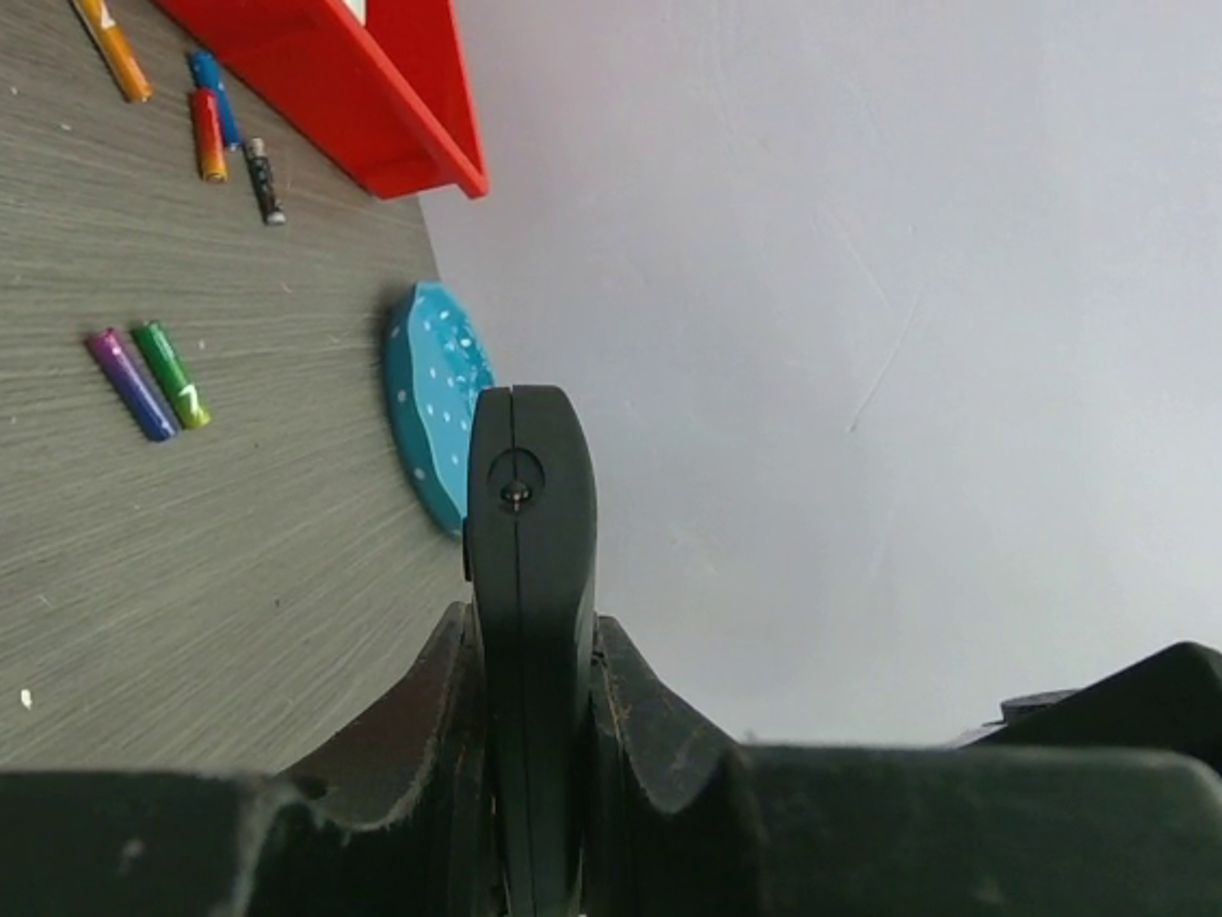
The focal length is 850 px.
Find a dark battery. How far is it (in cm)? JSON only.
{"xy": [258, 163], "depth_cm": 42.8}
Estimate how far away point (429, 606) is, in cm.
53.5
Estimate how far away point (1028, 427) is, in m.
0.70
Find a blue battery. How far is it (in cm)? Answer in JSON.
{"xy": [204, 65], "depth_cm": 39.3}
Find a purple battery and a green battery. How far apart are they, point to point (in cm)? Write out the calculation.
Purple battery: at (109, 351), depth ≈ 29.1 cm
Green battery: at (161, 357), depth ≈ 31.8 cm
Offset across the image ≈ 0.6 cm
Depth offset = 31.8 − 29.1 = 2.7 cm
Total distance = √(offset across the image² + depth offset²) = √(0.6² + 2.7²) = 2.8 cm
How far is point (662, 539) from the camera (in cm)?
77.5
